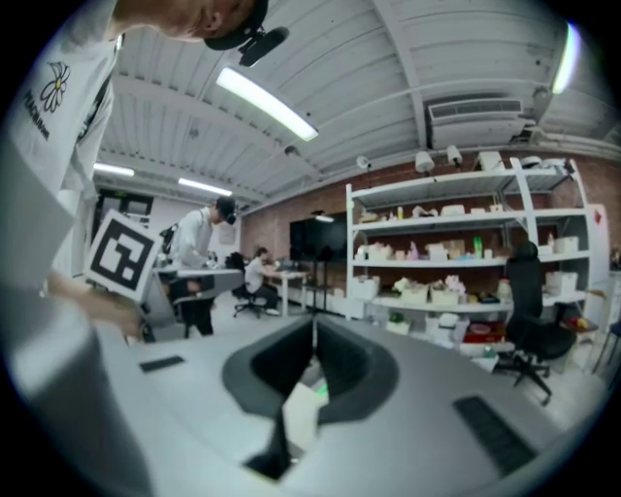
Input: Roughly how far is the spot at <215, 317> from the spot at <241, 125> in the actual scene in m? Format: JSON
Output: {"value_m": 3.04}
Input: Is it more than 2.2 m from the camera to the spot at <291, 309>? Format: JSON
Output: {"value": true}
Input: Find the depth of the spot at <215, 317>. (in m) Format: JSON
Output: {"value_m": 2.08}
